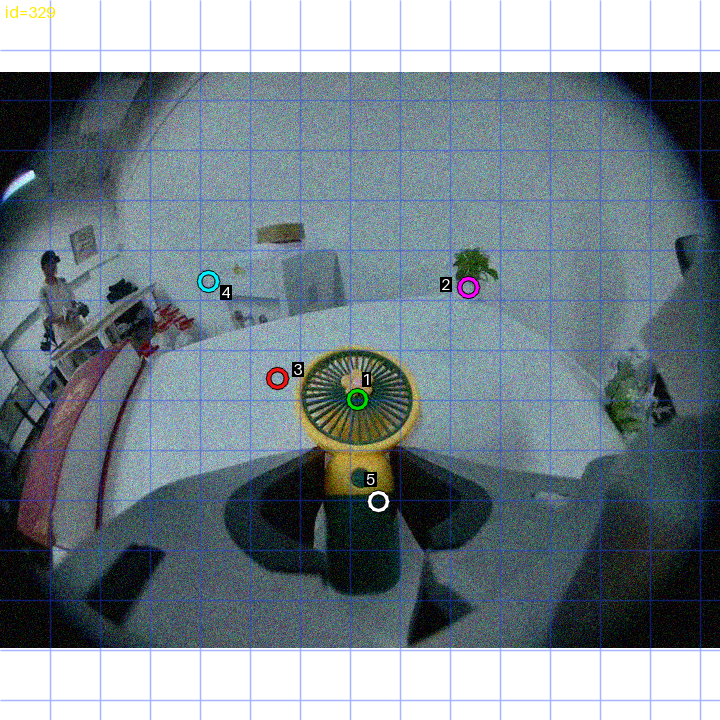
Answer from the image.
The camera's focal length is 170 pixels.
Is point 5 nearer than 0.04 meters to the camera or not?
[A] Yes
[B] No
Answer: B
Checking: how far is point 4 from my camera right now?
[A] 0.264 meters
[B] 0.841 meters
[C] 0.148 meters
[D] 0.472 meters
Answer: B
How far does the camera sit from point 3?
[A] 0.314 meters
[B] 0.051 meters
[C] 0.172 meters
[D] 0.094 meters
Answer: C
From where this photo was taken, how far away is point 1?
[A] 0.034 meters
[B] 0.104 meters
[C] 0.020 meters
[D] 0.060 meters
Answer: B
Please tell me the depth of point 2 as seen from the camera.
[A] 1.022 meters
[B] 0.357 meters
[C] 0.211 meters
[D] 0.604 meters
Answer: B
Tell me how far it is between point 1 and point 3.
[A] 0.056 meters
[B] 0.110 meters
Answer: B
